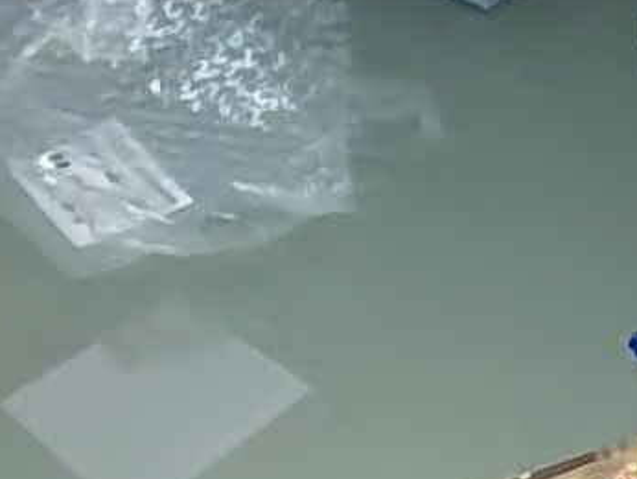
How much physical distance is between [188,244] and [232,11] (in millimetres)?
132

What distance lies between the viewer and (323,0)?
54.6cm

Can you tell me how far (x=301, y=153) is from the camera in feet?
1.583

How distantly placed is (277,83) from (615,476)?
22.8 centimetres

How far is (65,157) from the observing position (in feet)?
1.470

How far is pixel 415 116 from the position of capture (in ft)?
1.687

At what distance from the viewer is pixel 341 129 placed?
493 millimetres

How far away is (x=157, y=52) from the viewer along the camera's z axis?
1.679 ft

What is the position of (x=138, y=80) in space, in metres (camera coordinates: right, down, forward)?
(-0.072, -0.064, 0.502)

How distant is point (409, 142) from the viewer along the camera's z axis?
0.509m

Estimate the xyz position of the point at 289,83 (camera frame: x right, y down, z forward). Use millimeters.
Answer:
(-12, -65, 512)

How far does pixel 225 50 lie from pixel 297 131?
0.164 ft

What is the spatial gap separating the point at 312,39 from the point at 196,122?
7.1 centimetres

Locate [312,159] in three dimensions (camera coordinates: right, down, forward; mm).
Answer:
(-2, -31, 478)

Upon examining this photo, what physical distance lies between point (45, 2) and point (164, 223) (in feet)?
0.456

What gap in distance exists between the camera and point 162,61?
0.509 meters

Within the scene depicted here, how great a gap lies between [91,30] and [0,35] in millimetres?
36

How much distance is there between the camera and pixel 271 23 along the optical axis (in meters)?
0.527
